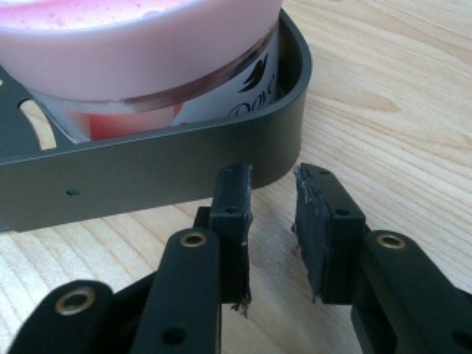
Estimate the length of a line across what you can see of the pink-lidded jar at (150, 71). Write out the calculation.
Physical span: about 7.9 cm
Edges: (8, 71), (276, 71)
Span in pixels = 276 - 8 = 268 px
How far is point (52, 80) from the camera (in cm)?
7.9
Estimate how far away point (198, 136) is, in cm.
9.5
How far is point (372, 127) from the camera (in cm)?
14.0
